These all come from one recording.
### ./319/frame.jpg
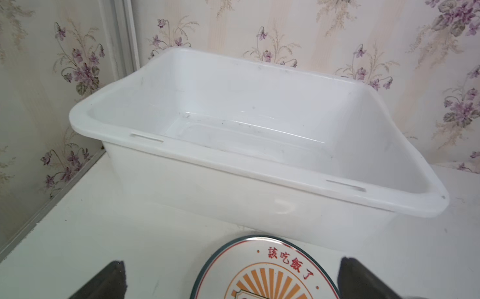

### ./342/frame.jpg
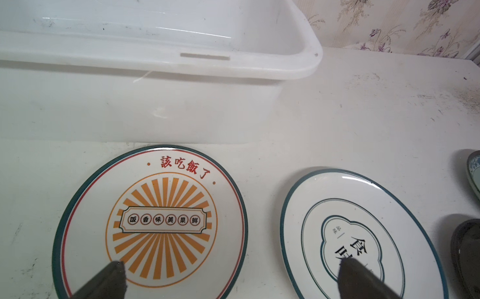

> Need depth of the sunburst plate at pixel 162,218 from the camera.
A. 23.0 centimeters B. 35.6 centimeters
A
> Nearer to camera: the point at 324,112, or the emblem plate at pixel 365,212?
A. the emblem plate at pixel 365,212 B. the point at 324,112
A
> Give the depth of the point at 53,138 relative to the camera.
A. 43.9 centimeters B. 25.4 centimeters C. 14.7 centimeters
B
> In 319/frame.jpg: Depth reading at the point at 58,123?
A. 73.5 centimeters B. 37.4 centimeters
B
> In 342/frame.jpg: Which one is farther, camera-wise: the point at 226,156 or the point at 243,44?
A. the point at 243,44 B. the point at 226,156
A
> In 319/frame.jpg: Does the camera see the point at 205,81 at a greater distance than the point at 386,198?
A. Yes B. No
A
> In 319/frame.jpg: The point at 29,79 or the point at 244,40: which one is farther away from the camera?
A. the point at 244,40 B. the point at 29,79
A
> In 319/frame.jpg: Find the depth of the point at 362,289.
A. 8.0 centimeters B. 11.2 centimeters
A
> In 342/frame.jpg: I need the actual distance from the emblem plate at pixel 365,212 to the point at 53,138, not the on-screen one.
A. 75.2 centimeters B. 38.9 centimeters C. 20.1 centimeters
B
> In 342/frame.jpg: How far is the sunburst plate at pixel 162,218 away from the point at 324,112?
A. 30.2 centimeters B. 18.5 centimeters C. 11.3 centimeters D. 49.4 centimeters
A
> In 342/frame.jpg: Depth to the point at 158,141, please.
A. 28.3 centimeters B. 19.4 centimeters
A
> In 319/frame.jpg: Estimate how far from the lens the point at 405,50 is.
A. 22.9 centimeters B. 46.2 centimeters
B
